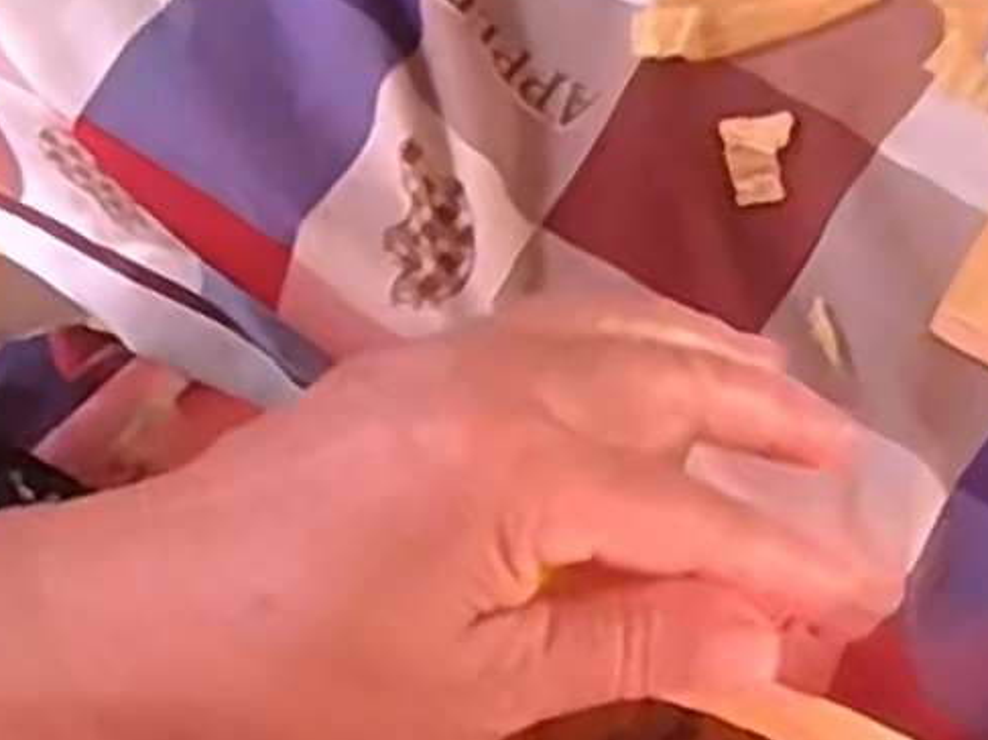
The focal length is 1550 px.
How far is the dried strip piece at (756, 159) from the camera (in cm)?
45.6
